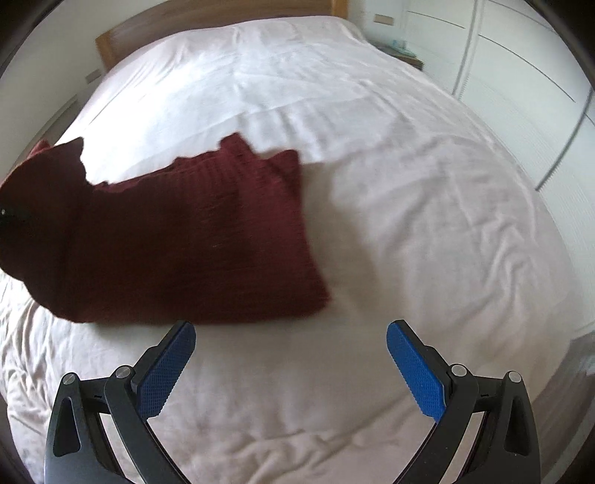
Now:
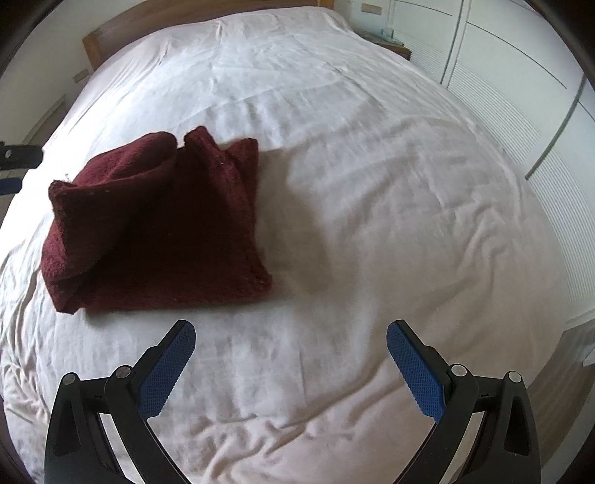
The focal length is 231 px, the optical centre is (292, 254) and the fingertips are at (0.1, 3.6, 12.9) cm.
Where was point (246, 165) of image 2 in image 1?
[293, 177]
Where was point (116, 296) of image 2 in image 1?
[149, 309]
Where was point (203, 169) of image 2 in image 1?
[245, 178]
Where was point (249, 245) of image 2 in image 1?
[308, 260]
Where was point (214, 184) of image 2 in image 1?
[260, 195]
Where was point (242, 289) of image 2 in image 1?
[298, 305]
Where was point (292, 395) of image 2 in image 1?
[343, 407]
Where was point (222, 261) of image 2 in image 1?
[276, 276]
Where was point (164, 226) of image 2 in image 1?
[206, 237]
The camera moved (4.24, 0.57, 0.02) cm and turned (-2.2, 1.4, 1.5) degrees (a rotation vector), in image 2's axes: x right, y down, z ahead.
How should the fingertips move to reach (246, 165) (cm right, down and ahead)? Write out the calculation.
In image 1: (293, 177)
Lens distortion: too large to triangulate
Depth by eye ≈ 23.4 cm
Right of the camera ≈ -5.0 cm
Down from the camera ≈ -9.7 cm
Offset = (right, down, depth) - fingertips = (-5.0, -9.7, 23.4) - (0.1, 3.6, 12.9) = (-5.1, -13.3, 10.5) cm
Between the fingers? no
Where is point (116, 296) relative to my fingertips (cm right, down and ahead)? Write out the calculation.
In image 1: (149, 309)
Lens distortion: too large to triangulate
Depth by eye ≈ 19.0 cm
Right of the camera ≈ -18.9 cm
Down from the camera ≈ 4.5 cm
Offset = (right, down, depth) - fingertips = (-18.9, 4.5, 19.0) - (0.1, 3.6, 12.9) = (-19.0, 0.9, 6.1) cm
Between the fingers? no
